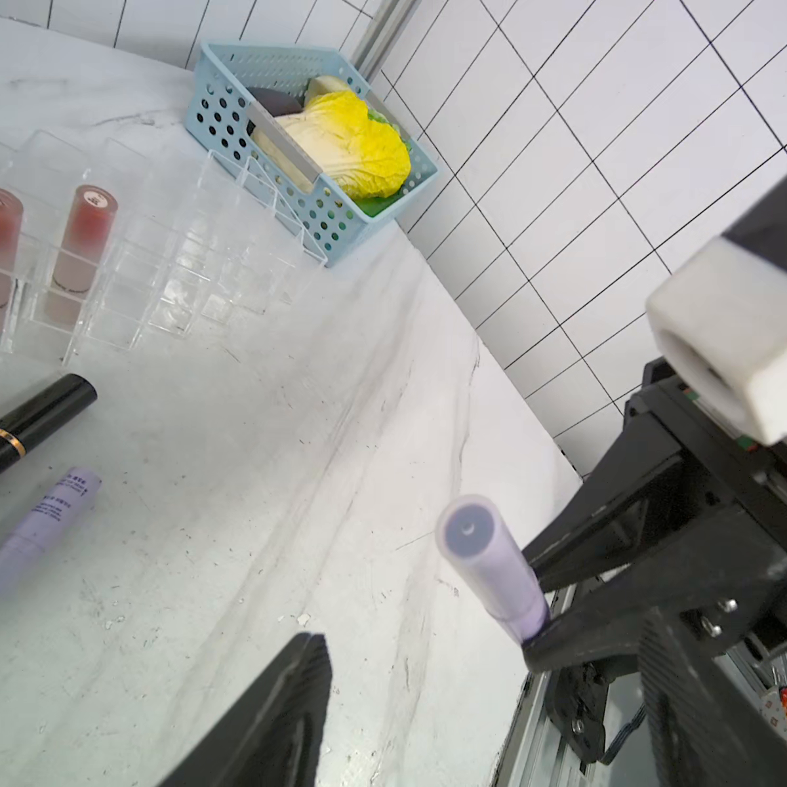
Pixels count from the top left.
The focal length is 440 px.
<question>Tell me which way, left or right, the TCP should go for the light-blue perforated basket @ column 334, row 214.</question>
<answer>Left</answer>
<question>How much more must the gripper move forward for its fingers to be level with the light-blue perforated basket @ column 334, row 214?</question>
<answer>429 mm</answer>
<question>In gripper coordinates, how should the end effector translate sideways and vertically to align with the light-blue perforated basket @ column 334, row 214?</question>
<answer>Left by 129 mm / up by 38 mm</answer>
